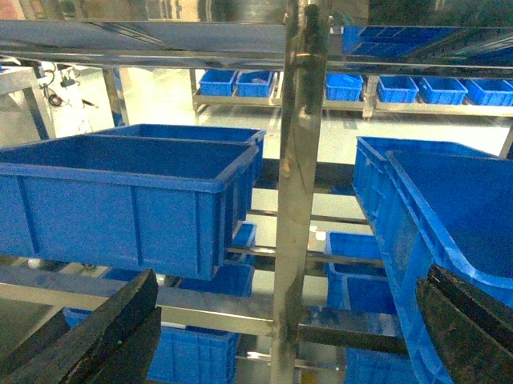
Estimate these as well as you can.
Input: How far apart are the fingertips and the blue box near (127, 203)? Answer in cm. Format: JSON
Output: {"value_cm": 44.6}
